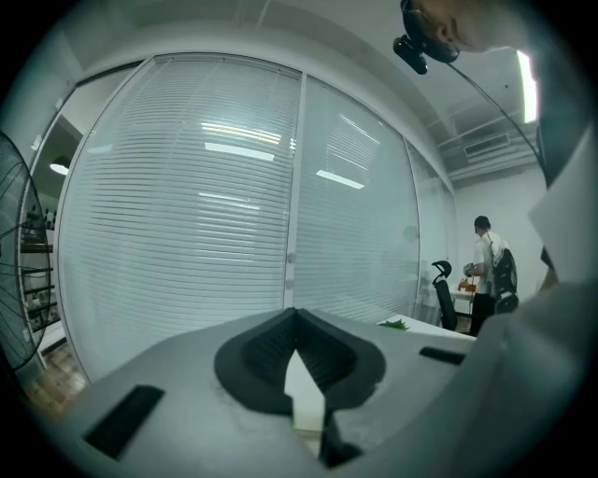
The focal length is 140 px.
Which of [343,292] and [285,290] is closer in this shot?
[285,290]

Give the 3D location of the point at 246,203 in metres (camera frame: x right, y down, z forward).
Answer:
(-0.188, -0.124, 0.474)

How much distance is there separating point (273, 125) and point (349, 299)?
88.6 centimetres

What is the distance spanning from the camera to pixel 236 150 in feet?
1.52

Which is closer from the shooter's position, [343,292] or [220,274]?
[220,274]

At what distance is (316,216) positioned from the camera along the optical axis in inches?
22.64

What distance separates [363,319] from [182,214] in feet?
3.11

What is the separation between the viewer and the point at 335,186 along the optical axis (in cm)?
62.6

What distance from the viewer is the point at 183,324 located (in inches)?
13.99

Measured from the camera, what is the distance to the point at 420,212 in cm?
99.0

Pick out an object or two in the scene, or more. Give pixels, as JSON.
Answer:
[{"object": "person", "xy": [490, 270]}, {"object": "office chair", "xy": [444, 293]}]

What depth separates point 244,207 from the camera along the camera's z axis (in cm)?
47.0

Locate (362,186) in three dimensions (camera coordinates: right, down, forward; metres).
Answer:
(0.340, -0.286, 0.699)

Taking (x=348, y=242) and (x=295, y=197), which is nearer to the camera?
(x=295, y=197)

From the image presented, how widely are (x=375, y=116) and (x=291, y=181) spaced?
1075mm

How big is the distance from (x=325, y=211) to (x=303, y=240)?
6.52 inches

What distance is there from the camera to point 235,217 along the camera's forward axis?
45.8 centimetres

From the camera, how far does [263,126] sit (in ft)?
1.67
